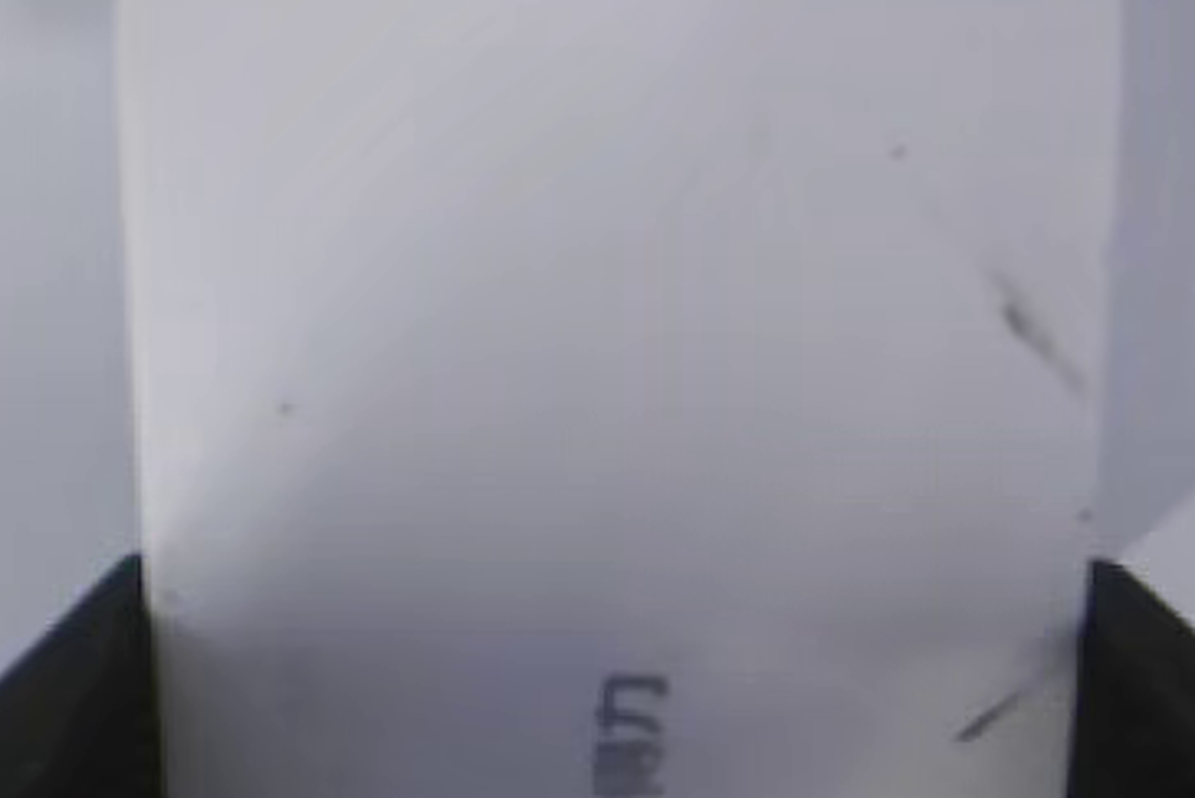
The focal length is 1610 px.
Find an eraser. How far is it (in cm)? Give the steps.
Location: (605, 339)
Opposite edges: (139, 469), (1094, 469)
Size in the image = 1094 - 139 = 955 px
True size ≈ 6.0 cm
Depth = focal length · true size / size in the image = 1610 · 6.0 / 955 = 10.1 cm
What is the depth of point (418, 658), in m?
0.104
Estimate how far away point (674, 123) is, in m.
0.096
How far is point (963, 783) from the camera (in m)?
0.106
